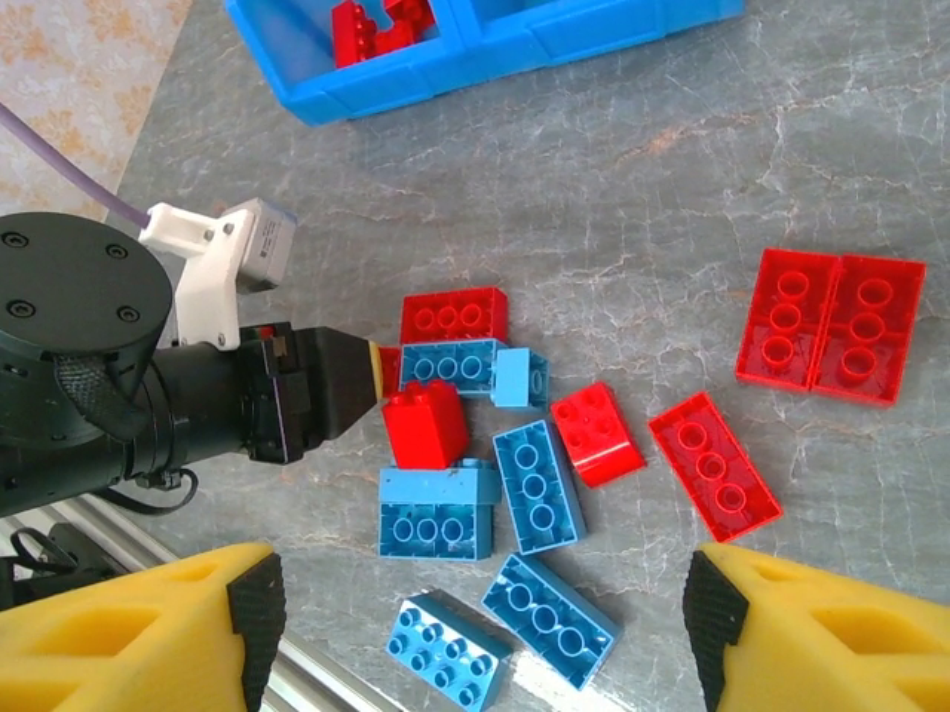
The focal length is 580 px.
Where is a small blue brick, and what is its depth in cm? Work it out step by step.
Location: (437, 644)
Endpoints: (397, 621), (500, 686)
Apparent size = sqrt((500 - 397)^2 + (686 - 621)^2) = 122 px
True size ≈ 6.4 cm
Distance = focal length * true size / apparent size = 580 * 6.4 / 122 = 30.4 cm
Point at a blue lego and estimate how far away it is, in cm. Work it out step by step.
Location: (555, 622)
Endpoints: (497, 574), (602, 661)
Apparent size = sqrt((602 - 497)^2 + (661 - 574)^2) = 136 px
True size ≈ 6.5 cm
Distance = focal length * true size / apparent size = 580 * 6.5 / 136 = 27.7 cm
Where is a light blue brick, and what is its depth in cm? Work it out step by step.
Location: (472, 482)
Endpoints: (380, 482), (499, 482)
Apparent size = 499 - 380 = 119 px
True size ≈ 6.9 cm
Distance = focal length * true size / apparent size = 580 * 6.9 / 119 = 33.6 cm
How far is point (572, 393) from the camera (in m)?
0.33
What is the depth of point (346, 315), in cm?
41.6
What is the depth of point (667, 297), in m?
0.32
